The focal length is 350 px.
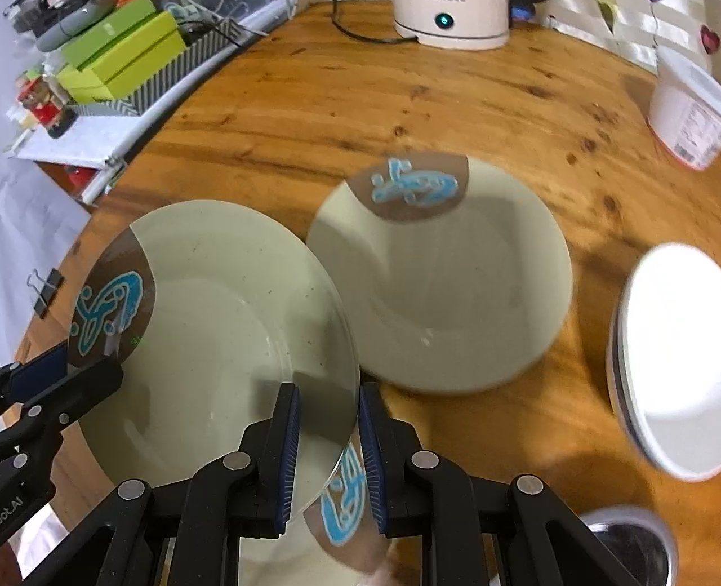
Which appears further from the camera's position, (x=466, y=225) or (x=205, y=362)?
(x=466, y=225)

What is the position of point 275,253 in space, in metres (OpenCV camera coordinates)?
(-0.033, -0.015, 0.130)

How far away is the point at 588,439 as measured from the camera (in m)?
0.145

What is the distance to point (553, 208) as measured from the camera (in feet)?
0.678

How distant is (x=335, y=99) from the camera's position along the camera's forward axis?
283 mm

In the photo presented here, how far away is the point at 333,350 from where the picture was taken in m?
0.122

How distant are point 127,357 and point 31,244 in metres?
1.091

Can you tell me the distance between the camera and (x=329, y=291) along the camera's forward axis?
12.4 centimetres

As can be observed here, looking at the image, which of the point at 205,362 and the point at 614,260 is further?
the point at 614,260

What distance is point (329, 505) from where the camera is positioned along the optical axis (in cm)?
14.7

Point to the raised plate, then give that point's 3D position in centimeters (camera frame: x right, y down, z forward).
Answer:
(218, 333), at (-6.0, 1.7, 13.7)

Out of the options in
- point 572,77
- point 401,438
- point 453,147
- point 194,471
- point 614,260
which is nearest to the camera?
point 401,438

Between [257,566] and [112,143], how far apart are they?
0.487 meters

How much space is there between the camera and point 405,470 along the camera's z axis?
0.250 feet

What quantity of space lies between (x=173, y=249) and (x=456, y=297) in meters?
0.144

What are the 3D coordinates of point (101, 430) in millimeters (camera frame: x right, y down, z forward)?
(-125, 68, 124)

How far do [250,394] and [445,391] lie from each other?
86mm

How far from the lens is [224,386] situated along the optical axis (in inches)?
5.20
